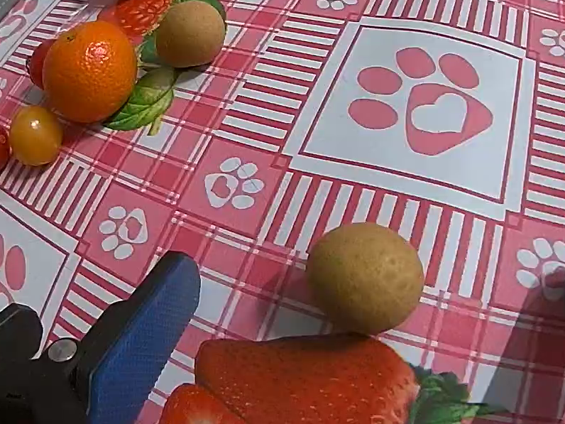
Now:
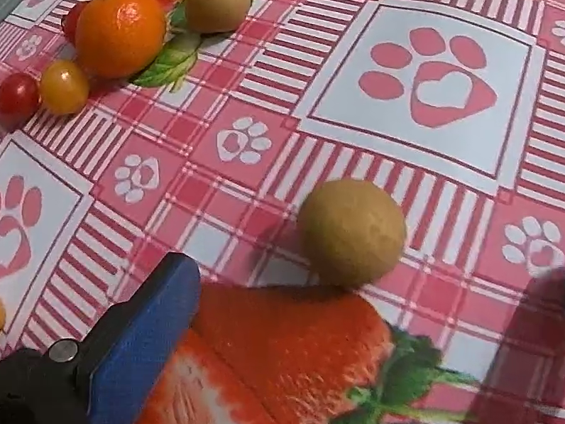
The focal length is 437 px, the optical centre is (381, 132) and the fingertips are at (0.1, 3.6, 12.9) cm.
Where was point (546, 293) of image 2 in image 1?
[563, 314]
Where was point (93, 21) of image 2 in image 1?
[60, 61]
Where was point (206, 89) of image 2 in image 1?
[187, 129]
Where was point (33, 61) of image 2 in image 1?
[0, 107]
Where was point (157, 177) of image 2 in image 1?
[145, 230]
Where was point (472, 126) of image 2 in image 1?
[472, 149]
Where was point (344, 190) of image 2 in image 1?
[350, 233]
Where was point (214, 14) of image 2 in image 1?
[188, 46]
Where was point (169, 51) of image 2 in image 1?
[142, 89]
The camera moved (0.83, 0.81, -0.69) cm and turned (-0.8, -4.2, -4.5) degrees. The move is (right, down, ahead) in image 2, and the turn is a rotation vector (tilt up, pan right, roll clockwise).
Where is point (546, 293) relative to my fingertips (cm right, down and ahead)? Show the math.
Match in image 1: (563, 314)
Lens distortion: too large to triangulate
Depth by eye ≈ 10.9 cm
Right of the camera ≈ 4.6 cm
Down from the camera ≈ 4.5 cm
Offset = (right, down, depth) - fingertips = (4.6, 4.5, 10.9) - (0.1, 3.6, 12.9) = (4.5, 0.9, -2.0) cm
Would the fingertips close on that exact spot? maybe
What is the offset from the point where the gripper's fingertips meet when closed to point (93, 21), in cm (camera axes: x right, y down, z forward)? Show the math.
Match in image 1: (60, 61)
Lens distortion: too large to triangulate
Depth by eye ≈ 13.9 cm
Right of the camera ≈ -11.2 cm
Down from the camera ≈ -4.3 cm
Offset = (right, down, depth) - fingertips = (-11.2, -4.3, 13.9) - (0.1, 3.6, 12.9) = (-11.3, -7.9, 1.0) cm
Would the fingertips close on that exact spot? no
